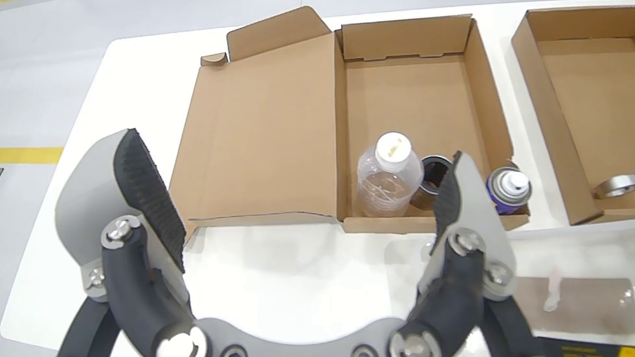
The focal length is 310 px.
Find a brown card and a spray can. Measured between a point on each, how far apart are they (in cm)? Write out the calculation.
Brown card: pixel (584, 304), depth ≈ 34.0 cm
Spray can: pixel (508, 186), depth ≈ 31.6 cm
Difference across the image ≈ 18.4 cm
Depth difference = 34.0 - 31.6 = 2.4 cm
Total distance = √(difference across the image² + depth difference²) = √(18.4² + 2.4²) = 18.6 cm
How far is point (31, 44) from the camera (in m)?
2.08
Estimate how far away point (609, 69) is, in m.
0.47
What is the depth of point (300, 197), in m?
0.40
